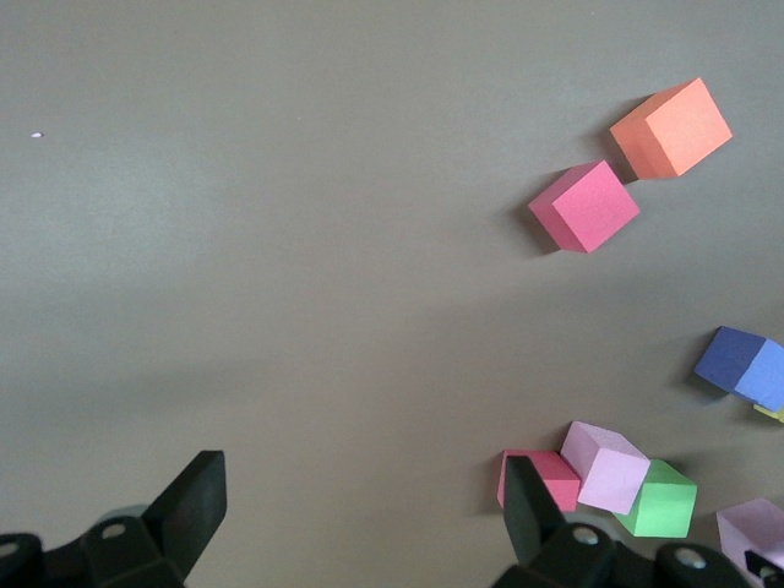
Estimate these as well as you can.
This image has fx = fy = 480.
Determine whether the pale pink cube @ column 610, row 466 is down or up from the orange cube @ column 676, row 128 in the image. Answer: Down.
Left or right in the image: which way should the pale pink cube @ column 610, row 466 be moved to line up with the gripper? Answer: Left.
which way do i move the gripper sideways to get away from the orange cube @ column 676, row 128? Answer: Left.
